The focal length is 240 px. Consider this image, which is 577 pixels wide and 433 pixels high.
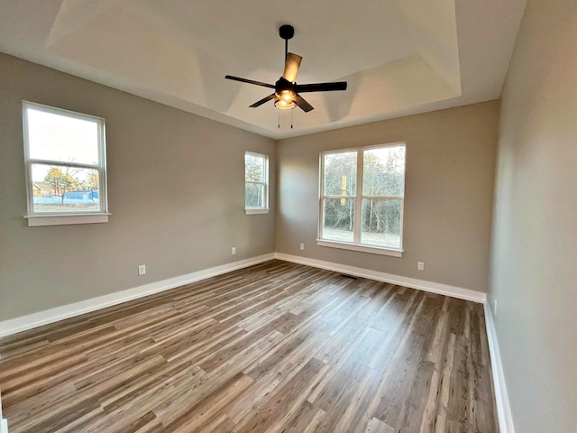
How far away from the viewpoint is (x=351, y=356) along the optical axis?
2.13 meters

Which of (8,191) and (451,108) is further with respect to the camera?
(451,108)

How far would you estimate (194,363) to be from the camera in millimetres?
2006

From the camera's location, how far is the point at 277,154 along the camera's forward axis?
17.6 feet

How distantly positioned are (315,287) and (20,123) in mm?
3916

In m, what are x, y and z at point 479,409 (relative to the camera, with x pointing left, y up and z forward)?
(-1.27, -1.28, 1.62)

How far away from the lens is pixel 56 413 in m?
1.54

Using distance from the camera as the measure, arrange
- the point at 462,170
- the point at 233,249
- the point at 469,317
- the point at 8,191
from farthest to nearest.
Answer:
the point at 233,249, the point at 462,170, the point at 469,317, the point at 8,191

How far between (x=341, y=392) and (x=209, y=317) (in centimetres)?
164

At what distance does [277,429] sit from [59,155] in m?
3.34

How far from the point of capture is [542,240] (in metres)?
1.11

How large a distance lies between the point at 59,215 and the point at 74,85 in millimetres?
1441

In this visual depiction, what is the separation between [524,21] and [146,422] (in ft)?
11.8

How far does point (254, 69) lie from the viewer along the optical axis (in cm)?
316

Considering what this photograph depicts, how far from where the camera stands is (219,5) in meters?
2.12

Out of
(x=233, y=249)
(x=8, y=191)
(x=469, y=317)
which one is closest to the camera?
(x=8, y=191)

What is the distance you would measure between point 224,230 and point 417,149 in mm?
3472

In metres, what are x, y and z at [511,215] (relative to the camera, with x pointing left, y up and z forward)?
(-1.75, 0.01, 1.90)

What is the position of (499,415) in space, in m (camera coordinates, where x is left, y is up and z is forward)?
(-1.36, -1.28, 1.56)

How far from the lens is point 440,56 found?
2.50 meters

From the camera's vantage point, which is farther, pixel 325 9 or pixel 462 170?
pixel 462 170

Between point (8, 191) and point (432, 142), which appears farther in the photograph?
point (432, 142)

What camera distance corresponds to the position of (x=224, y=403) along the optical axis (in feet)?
5.33
